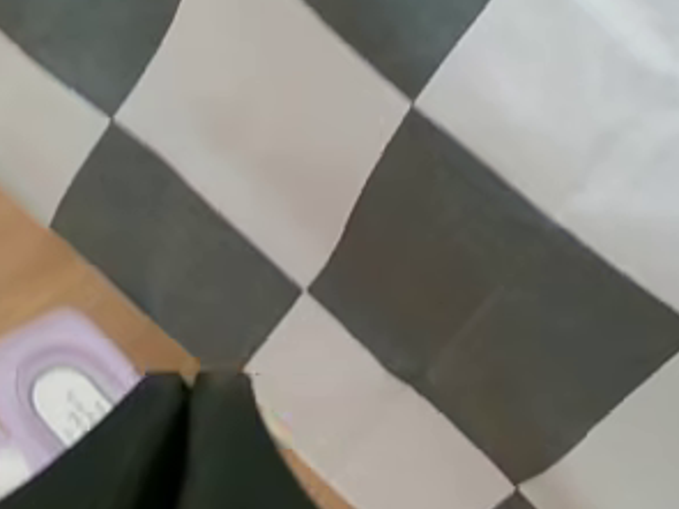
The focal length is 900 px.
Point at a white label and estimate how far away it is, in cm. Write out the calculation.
Pixel: (70, 401)
Opposite edges: (45, 423), (89, 379)
Size in pixels = √((89 - 45)² + (423 - 379)²) = 62 px
Physical size ≈ 2.4 cm
Distance from the camera = focal length · physical size / size in pixels = 900 · 2.4 / 62 = 34.8 cm
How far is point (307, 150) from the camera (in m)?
0.432
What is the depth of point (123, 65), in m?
0.485
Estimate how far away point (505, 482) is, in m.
0.438
